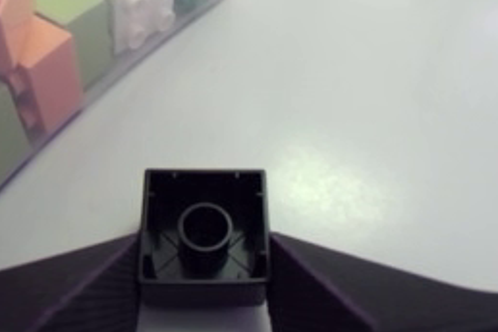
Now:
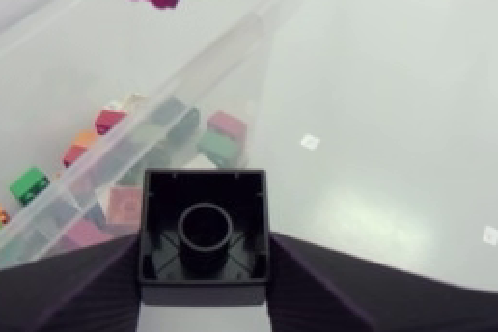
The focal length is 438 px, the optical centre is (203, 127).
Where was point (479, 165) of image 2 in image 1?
out of view
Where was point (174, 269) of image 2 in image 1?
on the gripper
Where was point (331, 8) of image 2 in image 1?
out of view
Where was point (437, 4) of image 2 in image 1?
out of view
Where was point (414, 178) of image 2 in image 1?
out of view
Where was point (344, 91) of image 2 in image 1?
out of view
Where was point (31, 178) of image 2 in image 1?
out of view
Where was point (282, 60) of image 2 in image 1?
out of view
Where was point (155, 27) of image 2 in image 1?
out of view
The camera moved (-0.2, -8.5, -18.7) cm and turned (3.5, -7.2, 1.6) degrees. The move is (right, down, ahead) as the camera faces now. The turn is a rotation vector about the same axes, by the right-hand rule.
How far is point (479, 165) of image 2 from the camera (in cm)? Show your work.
Same point in image 1: out of view, so can't triangulate
Estimated depth ≈ 37.2 cm
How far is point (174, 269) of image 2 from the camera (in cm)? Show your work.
Same point in image 1: it moves with the camera, so can't triangulate
Estimated depth ≈ 10.8 cm
